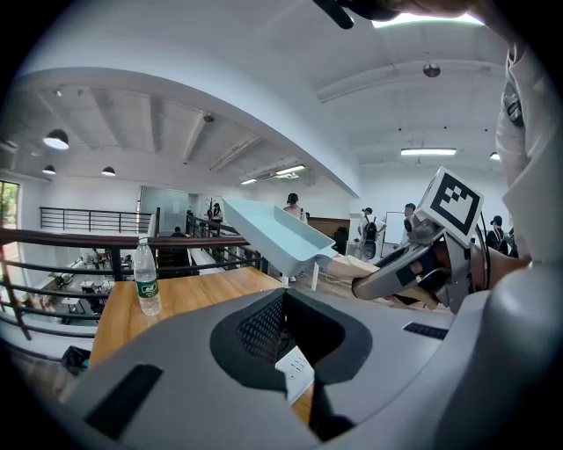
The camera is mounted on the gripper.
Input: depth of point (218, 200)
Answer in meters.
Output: 6.033
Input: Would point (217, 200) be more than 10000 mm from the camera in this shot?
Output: No.
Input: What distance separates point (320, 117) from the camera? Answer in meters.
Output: 1.944
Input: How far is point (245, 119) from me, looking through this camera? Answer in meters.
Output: 1.058
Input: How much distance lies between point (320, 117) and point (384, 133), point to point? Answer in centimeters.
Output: 171.0
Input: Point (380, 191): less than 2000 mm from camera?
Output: No.
